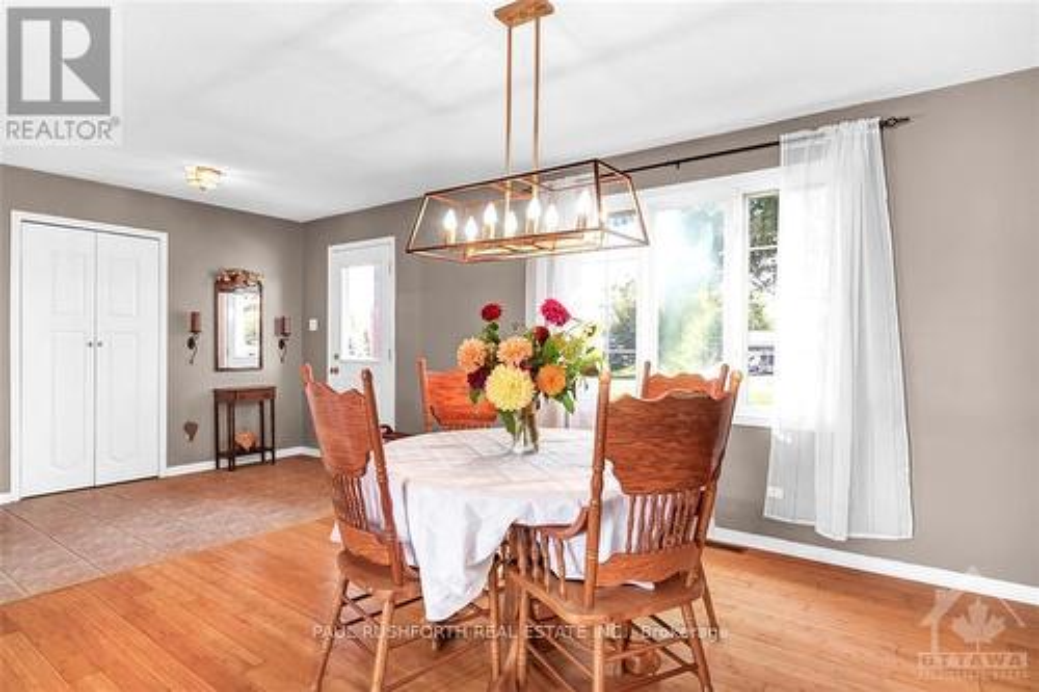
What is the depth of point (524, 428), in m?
2.26
